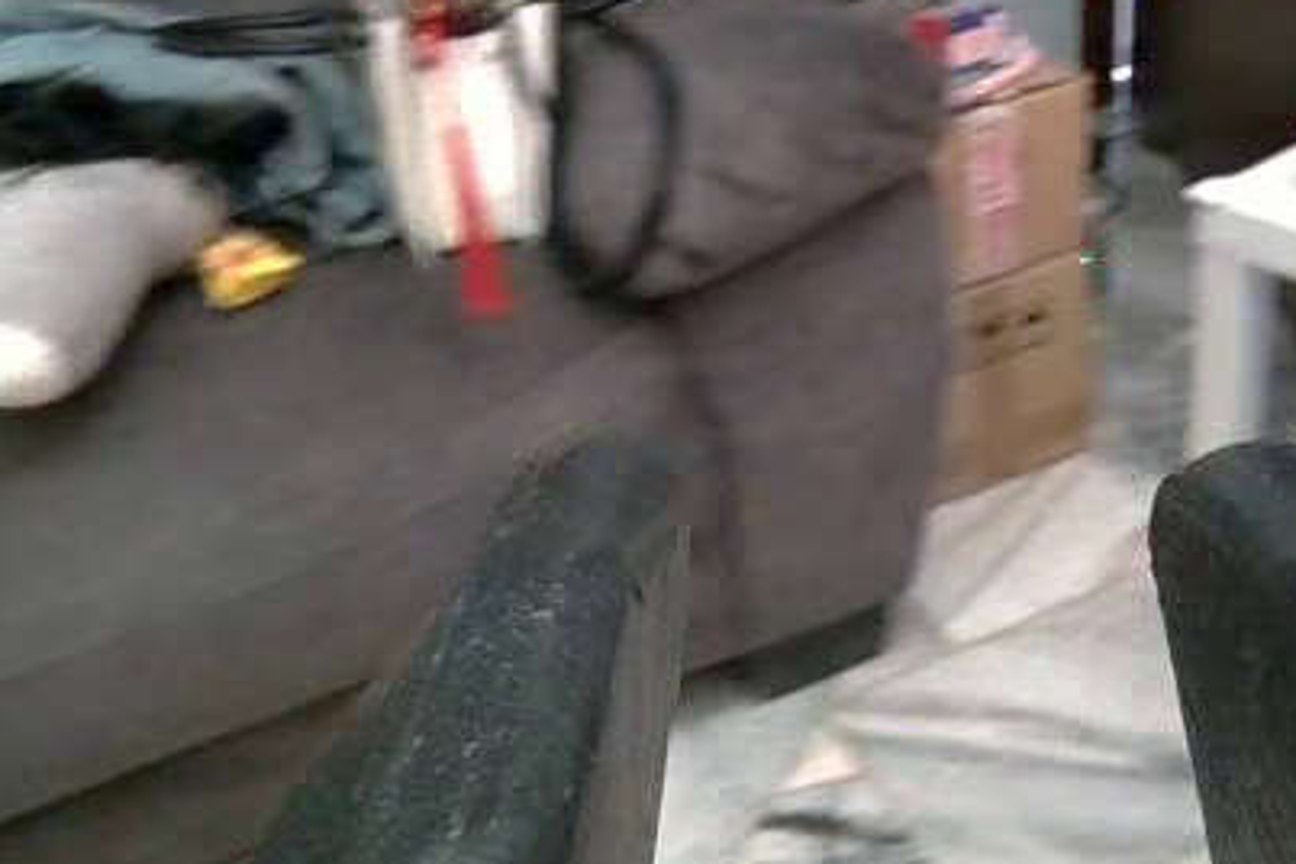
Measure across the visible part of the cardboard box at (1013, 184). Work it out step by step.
Physical size ≈ 16.5 cm
Edges: (1013, 98), (1013, 272)
Size in the image = 272 − 98 = 174 px
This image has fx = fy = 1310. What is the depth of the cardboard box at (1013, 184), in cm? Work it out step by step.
Depth = focal length × physical size / size in the image = 1310 × 16.5 / 174 = 124.2 cm
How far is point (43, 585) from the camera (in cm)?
79.8
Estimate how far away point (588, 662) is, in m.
0.07
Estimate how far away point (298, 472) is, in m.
0.83
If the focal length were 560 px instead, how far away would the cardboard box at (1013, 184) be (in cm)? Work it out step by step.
Depth = focal length × physical size / size in the image = 560 × 16.5 / 174 = 53.1 cm
